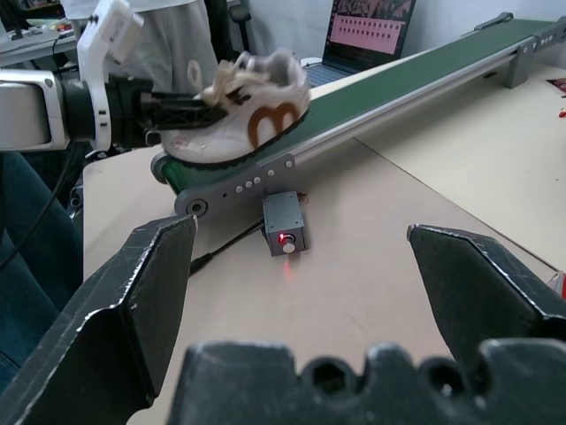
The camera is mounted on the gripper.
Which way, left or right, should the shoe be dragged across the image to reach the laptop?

right

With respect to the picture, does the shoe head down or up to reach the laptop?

up

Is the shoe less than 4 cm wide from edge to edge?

no

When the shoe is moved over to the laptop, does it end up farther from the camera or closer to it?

farther

